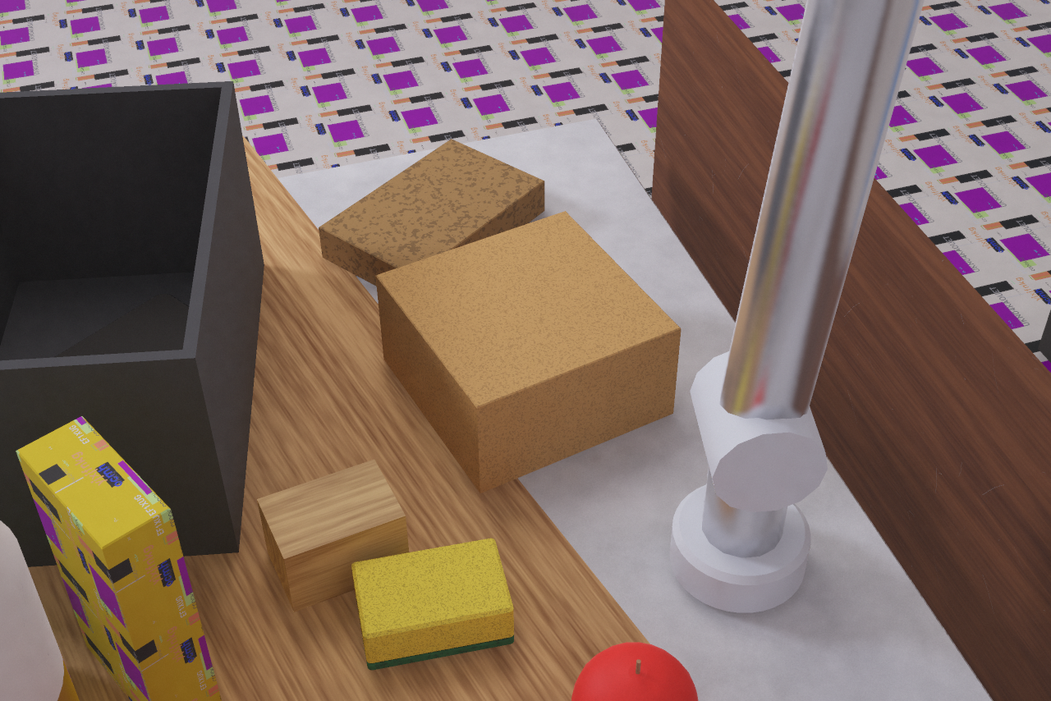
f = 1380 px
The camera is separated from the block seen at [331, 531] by 0.838 m.
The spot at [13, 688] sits 0.592 m from the camera.
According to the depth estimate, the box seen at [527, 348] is 0.915 m from the camera.
